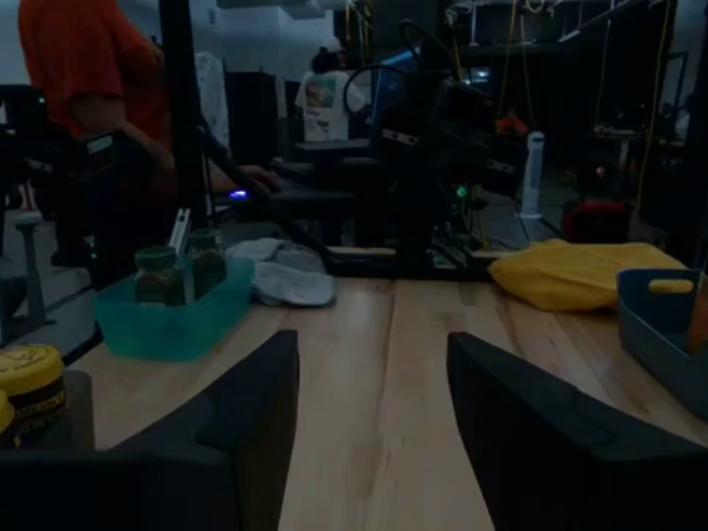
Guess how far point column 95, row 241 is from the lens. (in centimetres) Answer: About 84.7 centimetres.
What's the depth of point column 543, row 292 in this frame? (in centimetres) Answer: About 64.5 centimetres.
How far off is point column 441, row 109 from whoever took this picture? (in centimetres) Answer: About 56.8 centimetres.
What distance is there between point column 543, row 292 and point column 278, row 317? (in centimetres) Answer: About 35.1 centimetres.
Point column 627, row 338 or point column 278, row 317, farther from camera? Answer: Point column 278, row 317.
